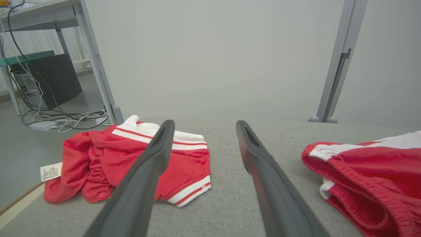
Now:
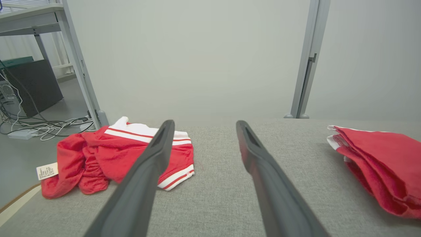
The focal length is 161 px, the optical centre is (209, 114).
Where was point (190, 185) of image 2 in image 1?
[206, 201]
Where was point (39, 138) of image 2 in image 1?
[57, 130]
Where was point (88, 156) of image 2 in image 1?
[93, 159]
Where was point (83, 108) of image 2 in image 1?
[100, 102]
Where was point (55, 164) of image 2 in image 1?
[60, 164]
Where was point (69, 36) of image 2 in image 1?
[86, 30]
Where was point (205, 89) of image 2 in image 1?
[222, 86]
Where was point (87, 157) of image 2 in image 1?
[92, 160]
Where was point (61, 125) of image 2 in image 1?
[78, 118]
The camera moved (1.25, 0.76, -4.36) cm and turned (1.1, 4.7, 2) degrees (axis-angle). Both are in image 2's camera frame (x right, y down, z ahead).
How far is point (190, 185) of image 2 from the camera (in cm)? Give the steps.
In image 1: (206, 201)
Lens distortion: small
Without the rotation = (206, 201) rotated by (-1.1, -4.7, -2) degrees = (196, 206)
Shift in y = 206 − 185 = 21 px
Pixels from centre = 206 − 114 = 92 px
Depth = (focal length × move down − pixels from centre × move ahead) ÷ shift = (161 × 0.76 − 92 × (-4.36)) ÷ 21 = (122.36 − (-401.12)) ÷ 21 = 523.48 ÷ 21 = 24.9 cm
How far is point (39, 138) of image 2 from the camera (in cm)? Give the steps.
In image 1: (57, 130)
Lens distortion: too large to triangulate
Depth by eye ≈ 107.4 cm
